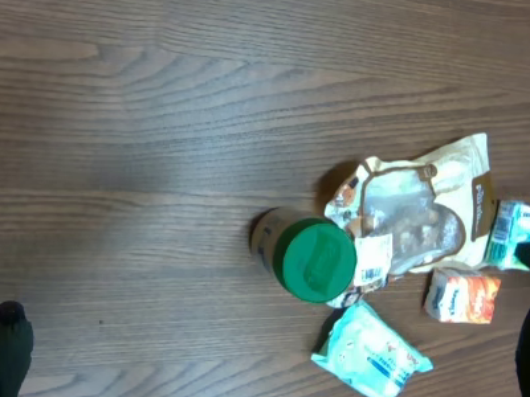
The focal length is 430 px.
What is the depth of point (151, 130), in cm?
37.5
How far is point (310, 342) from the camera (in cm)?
43.9
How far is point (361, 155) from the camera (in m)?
0.44
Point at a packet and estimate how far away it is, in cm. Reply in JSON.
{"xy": [367, 355], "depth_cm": 43.7}
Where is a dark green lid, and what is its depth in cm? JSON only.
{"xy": [314, 250], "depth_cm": 33.9}
